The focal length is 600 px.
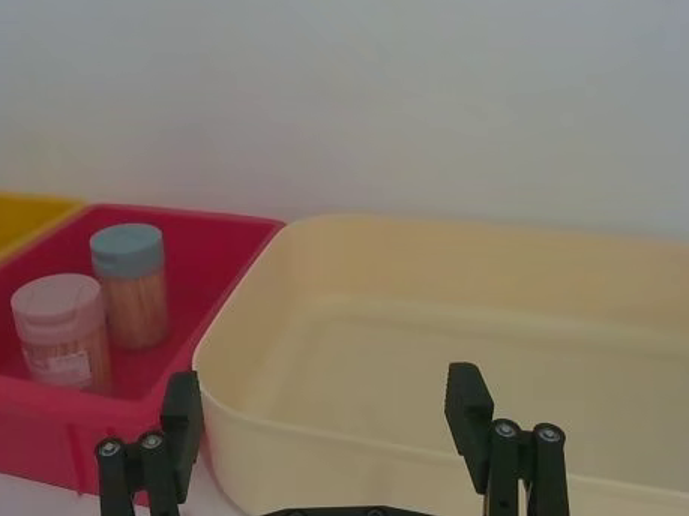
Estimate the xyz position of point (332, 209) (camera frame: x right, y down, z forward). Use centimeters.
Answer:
(-1.1, -4.4, 53.1)

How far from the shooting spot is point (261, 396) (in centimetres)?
38.5

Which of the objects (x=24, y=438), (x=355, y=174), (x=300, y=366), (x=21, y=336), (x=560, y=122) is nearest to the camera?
(x=24, y=438)

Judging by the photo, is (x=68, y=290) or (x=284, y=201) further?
(x=284, y=201)

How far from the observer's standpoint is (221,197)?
0.543 m

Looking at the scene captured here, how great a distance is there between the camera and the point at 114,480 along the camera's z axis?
13.1 centimetres

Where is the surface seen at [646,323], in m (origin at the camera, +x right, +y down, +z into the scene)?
(0.228, 0.050, 0.468)

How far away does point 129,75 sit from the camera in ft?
1.667

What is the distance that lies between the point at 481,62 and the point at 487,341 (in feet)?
0.698

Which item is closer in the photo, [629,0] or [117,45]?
[629,0]

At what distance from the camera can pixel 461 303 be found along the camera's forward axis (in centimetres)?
48.5

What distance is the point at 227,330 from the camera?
34.0cm

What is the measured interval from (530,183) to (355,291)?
168 mm

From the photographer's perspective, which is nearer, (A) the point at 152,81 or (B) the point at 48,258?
(B) the point at 48,258

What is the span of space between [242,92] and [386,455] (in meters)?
0.354

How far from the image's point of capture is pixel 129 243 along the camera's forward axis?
1.293 ft

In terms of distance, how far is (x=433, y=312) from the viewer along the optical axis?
0.485 m

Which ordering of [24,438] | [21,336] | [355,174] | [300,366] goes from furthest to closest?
[355,174]
[300,366]
[21,336]
[24,438]

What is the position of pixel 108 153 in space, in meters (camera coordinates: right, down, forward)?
(-0.223, -0.099, 0.543)

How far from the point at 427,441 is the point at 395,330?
0.118 m

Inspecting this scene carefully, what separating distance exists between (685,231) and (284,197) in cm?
32.9

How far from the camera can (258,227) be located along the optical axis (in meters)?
0.469

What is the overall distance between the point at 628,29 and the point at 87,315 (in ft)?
1.361
